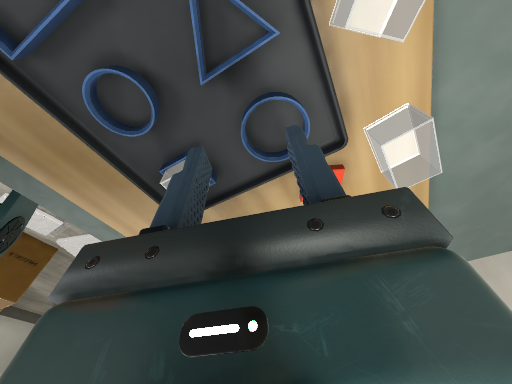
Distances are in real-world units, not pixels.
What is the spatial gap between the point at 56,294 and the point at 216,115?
0.165m

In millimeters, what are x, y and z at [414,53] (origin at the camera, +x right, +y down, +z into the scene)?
(130, -114, 173)

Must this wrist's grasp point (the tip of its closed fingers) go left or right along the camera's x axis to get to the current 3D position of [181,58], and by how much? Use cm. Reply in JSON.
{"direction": "left", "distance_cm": 5.0}

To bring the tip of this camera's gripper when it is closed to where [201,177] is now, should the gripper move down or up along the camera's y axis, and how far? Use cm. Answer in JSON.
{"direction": "down", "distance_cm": 2.1}

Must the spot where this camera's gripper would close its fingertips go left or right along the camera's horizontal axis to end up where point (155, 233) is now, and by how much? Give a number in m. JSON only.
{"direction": "left", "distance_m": 0.027}

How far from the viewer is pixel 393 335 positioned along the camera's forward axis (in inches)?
1.49

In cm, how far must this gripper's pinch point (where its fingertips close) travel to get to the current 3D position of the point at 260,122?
5.9

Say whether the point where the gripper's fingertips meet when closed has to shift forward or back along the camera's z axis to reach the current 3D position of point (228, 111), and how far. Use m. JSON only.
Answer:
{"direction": "forward", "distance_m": 0.040}

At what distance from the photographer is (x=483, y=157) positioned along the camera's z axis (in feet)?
0.831

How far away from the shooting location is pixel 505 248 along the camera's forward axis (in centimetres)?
38.6

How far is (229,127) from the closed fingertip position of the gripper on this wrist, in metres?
0.061

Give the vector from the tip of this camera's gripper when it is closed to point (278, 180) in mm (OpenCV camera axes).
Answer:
(34, 16, 105)

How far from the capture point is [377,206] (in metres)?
0.060

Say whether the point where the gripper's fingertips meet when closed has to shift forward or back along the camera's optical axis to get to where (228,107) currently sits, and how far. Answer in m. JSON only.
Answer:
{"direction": "forward", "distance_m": 0.037}

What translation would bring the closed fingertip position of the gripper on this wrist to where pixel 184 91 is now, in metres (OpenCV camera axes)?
(-0.053, -0.054, 0.028)

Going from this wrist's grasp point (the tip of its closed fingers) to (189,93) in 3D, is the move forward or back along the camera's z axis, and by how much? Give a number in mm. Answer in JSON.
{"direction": "forward", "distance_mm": 29}

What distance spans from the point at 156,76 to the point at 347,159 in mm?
204

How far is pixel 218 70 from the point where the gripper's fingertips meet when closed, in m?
0.064

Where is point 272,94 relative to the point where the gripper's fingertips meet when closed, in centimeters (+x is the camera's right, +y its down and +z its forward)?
(2.0, -5.0, 2.5)

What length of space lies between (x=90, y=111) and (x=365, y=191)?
0.300m
